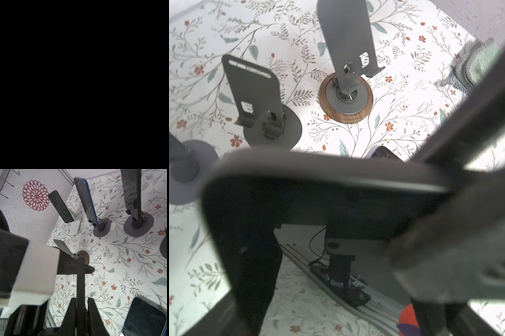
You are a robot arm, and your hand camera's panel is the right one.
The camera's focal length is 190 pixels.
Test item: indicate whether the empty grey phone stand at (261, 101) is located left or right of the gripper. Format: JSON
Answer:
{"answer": "left"}
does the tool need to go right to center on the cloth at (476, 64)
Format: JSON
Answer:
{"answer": true}
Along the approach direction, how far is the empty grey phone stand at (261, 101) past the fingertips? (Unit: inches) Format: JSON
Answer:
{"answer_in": 6.1}
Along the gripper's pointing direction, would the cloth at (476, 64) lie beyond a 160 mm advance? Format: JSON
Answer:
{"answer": true}
